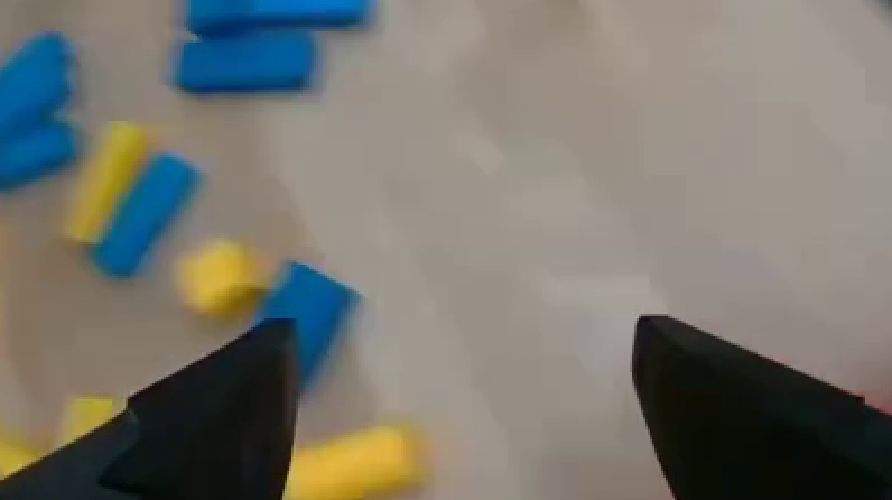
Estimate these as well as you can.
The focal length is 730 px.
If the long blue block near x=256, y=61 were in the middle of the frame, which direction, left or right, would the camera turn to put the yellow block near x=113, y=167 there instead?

Left

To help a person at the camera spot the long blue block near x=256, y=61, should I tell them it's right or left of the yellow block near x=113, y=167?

Right

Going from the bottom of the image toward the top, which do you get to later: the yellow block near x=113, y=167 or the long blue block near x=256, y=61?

The long blue block

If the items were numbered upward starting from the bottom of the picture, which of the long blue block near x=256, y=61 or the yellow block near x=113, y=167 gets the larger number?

The long blue block

